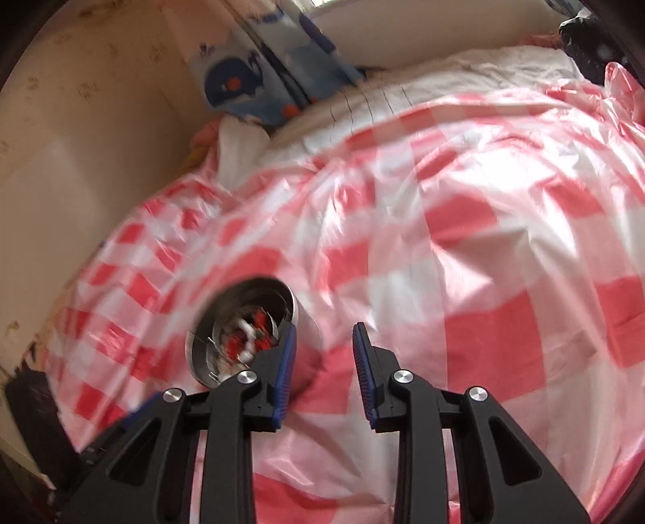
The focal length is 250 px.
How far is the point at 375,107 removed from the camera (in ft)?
1.720

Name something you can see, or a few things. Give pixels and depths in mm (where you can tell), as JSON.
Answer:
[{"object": "tin", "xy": [250, 327], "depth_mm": 180}, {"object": "beige wall", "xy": [81, 141]}]

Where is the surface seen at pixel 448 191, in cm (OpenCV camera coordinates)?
(11.5, -7.3, 20.0)

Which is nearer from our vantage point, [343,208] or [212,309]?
[212,309]

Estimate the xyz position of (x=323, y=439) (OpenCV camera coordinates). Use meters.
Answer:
(0.000, 0.103, 0.126)

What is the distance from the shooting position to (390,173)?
0.938ft

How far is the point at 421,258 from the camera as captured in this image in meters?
0.175

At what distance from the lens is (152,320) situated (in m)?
0.315

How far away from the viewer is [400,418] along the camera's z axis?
65 mm

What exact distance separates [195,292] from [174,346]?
9.5 cm

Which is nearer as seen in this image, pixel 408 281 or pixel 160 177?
pixel 408 281

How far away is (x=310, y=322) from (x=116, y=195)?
3.141 feet

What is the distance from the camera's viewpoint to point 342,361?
0.514 feet

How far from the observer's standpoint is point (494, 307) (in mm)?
116

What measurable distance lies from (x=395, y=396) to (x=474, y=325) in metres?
0.077

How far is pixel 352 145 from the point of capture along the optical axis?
1.307 feet

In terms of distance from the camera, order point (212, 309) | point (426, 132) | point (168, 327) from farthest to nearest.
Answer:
1. point (426, 132)
2. point (168, 327)
3. point (212, 309)

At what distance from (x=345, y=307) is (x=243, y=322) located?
0.081 metres
